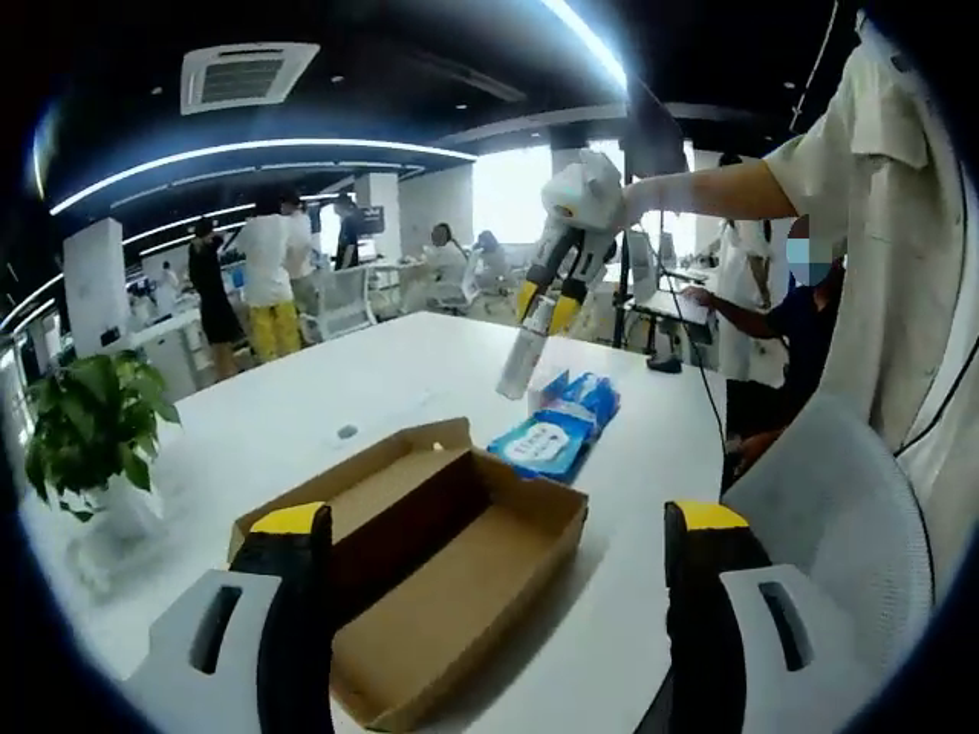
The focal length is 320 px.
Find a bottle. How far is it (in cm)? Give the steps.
Pixel: (528, 347)
Edge pixels: (507, 397), (549, 298)
Size in pixels = √((549 - 507)² + (397 - 298)²) = 108 px
Actual size ≈ 12.2 cm
Depth = focal length × actual size / size in pixels = 320 × 12.2 / 108 = 36.1 cm
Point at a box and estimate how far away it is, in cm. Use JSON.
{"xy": [456, 542], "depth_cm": 34.0}
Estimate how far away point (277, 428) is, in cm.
54.0
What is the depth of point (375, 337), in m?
1.07
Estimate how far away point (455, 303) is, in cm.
322.1
